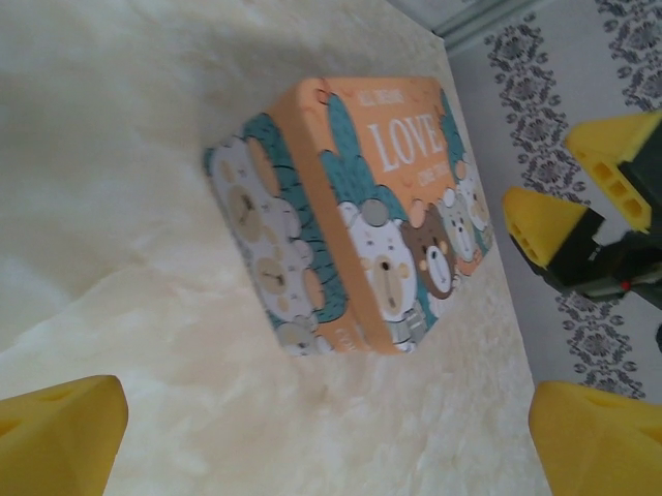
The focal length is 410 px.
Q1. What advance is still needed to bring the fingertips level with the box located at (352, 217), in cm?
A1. 9.0

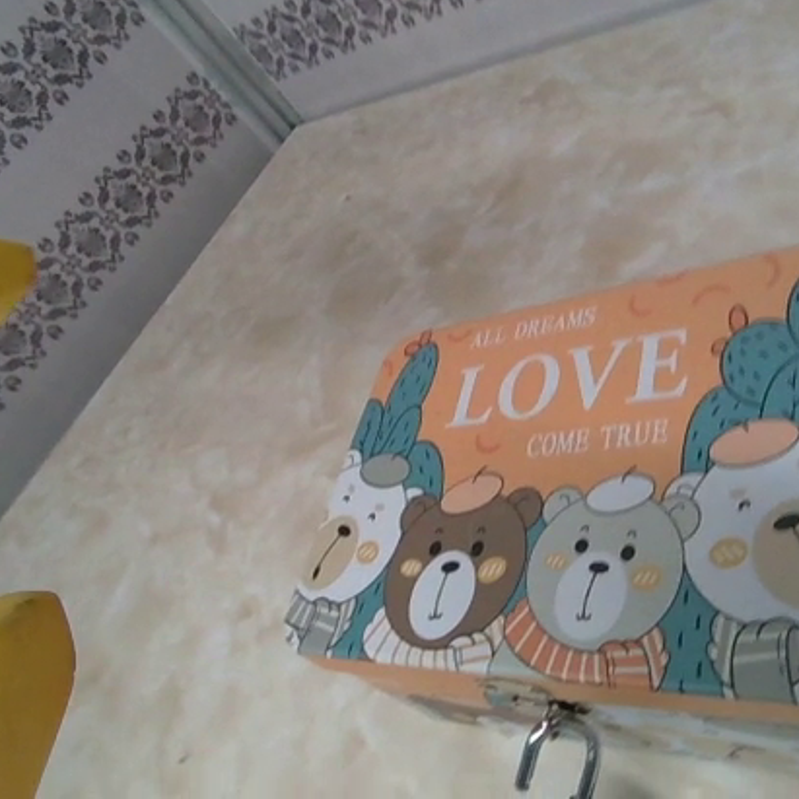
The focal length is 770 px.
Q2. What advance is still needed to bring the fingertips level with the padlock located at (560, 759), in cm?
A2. 9.3

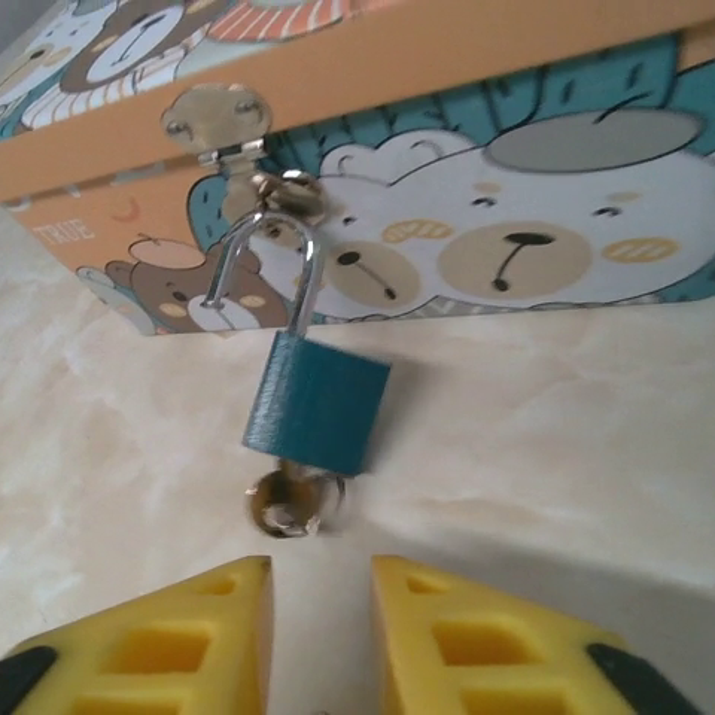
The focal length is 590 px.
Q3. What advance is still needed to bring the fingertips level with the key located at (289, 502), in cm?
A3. 2.7

